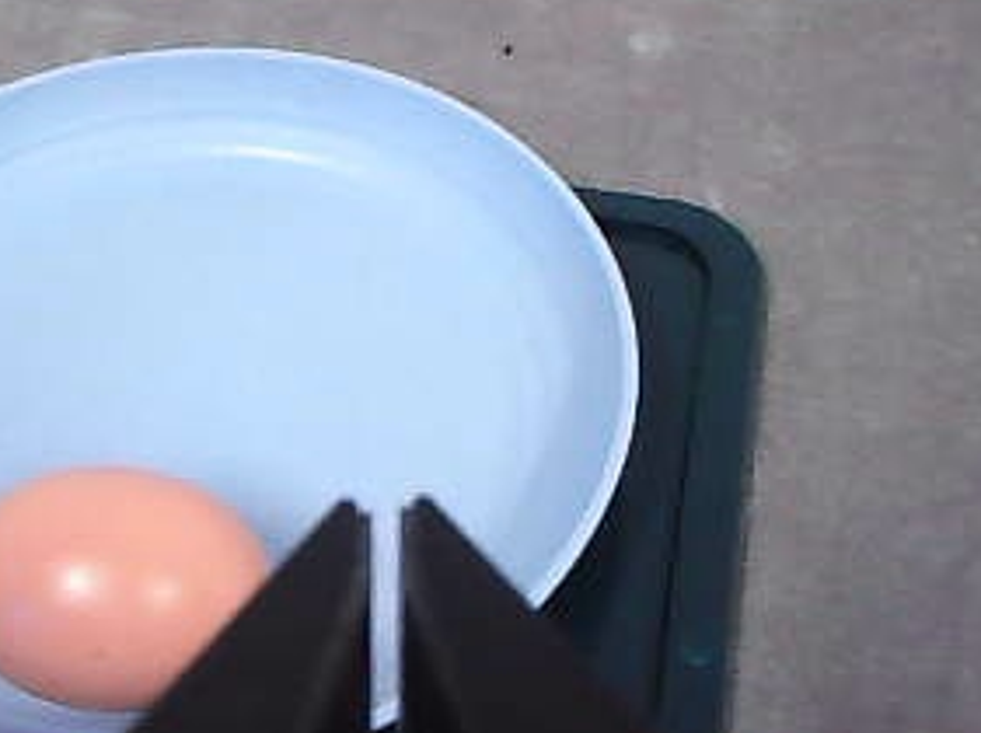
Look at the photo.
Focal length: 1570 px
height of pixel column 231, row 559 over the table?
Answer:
approximately 3.7 centimetres
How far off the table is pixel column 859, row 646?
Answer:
approximately 0.0 centimetres
